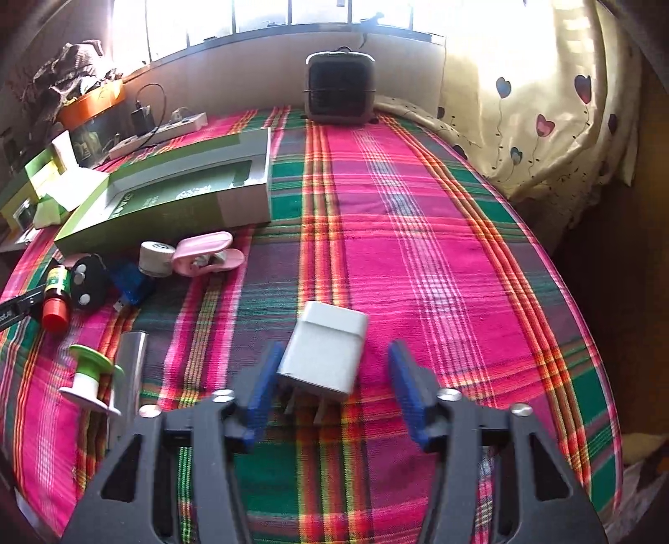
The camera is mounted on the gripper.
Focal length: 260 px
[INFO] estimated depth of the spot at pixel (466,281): 15.9 centimeters.
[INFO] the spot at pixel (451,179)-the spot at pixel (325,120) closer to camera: The spot at pixel (451,179).
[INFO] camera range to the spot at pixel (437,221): 20.1 centimeters.
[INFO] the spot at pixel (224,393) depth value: 7.3 centimeters.
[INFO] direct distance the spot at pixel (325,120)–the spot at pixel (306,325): 38.8 centimeters.
